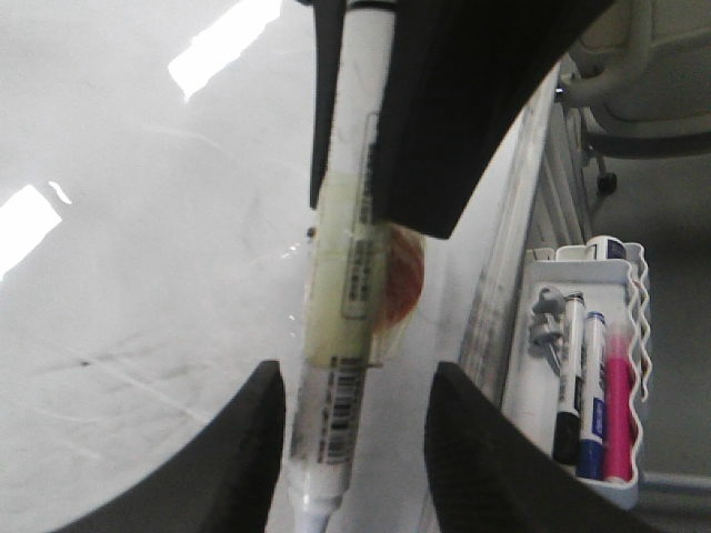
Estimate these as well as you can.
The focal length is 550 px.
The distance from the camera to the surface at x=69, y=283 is 0.199 metres.
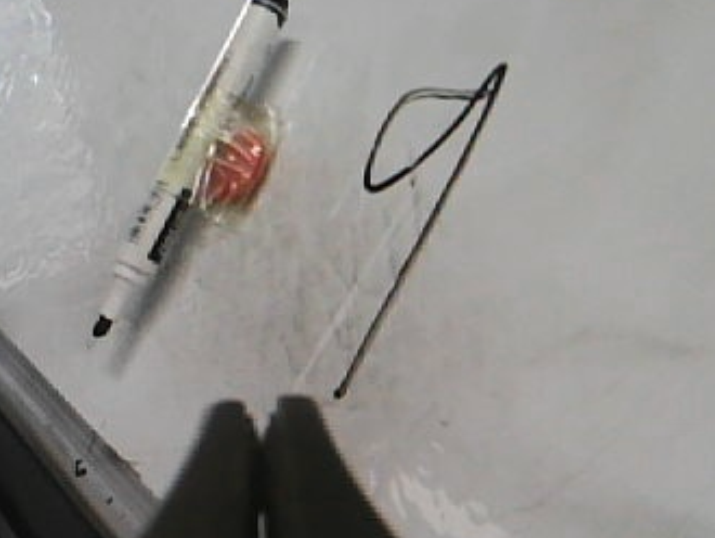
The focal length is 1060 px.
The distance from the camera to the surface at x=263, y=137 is 0.380 metres.
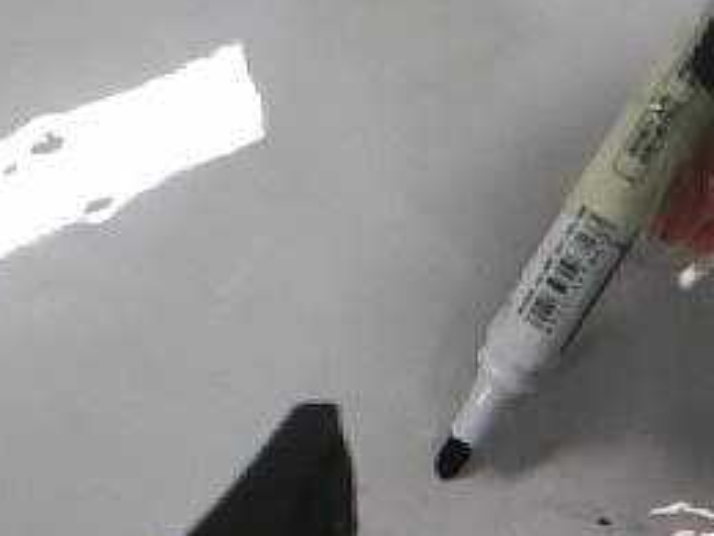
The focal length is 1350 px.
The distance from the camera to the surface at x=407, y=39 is 0.321 metres.
